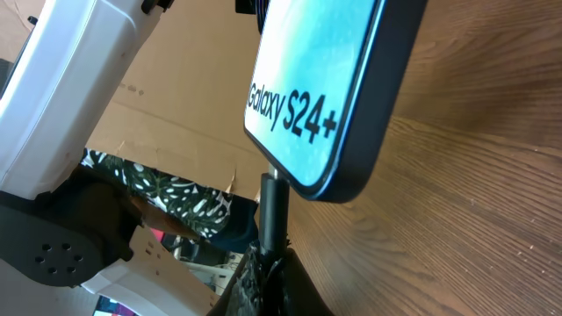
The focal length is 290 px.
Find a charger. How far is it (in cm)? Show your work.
Location: (273, 209)
Edge pixels: (271, 257), (275, 176)
Apparent size = √((275 - 271)² + (257 - 176)²) = 81 px
Actual size ≈ 2.3 cm
Distance from the camera = focal length × actual size / apparent size = 290 × 2.3 / 81 = 8.2 cm
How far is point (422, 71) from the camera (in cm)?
43.5
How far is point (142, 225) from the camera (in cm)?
29.9
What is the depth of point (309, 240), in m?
0.580
